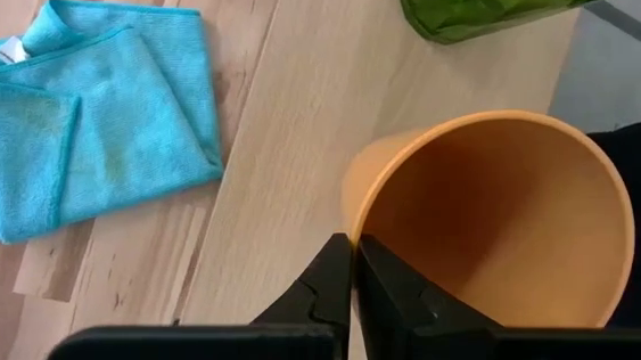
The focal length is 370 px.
Pixel (303, 349) has a depth from the camera of 3.5 cm.
Comparing pixel (212, 149) with pixel (356, 272), the object at greater depth is pixel (212, 149).
The distance between the lens and pixel (121, 191) is 31.1 cm.
Measured from the camera, pixel (277, 288) sits behind pixel (527, 150) by 9.3 cm.
